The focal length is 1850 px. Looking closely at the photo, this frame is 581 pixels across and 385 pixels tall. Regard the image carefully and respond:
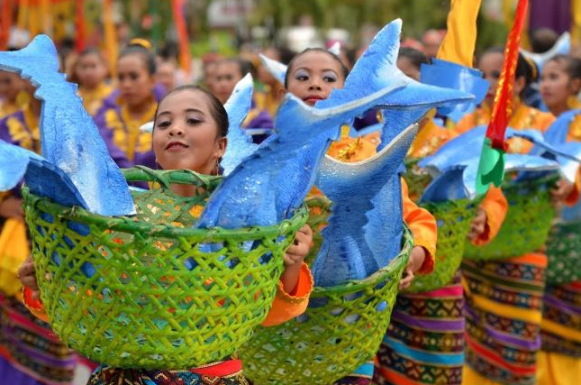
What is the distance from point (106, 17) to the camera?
23809 mm

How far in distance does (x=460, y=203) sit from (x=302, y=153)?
1827 millimetres

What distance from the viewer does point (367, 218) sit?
527 cm

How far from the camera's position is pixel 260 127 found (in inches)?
384

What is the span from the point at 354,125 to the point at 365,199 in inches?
146

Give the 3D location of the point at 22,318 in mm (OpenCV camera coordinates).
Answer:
(-1209, 568, 8332)

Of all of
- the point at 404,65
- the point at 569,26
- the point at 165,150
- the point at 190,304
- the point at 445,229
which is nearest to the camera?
the point at 190,304

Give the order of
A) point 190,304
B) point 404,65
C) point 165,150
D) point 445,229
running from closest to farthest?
point 190,304, point 165,150, point 445,229, point 404,65

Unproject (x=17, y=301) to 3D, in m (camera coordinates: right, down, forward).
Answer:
(-1.23, 0.49, 8.36)

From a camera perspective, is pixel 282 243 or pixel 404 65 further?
pixel 404 65

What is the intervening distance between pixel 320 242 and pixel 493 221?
6.24ft

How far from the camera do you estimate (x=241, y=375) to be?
474cm

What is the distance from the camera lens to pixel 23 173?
379cm

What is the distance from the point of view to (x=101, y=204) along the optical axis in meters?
4.17

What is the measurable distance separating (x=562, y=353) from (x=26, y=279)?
5.61 m

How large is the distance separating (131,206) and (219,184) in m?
0.21

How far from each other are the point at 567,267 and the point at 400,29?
441cm

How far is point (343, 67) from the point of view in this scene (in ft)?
20.9

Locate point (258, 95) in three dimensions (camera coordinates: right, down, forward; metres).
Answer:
(-0.29, -0.86, 16.35)

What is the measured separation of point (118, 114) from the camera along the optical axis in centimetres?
946

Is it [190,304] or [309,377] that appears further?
[309,377]

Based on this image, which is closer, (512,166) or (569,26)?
(512,166)

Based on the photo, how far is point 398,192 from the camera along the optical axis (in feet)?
17.9
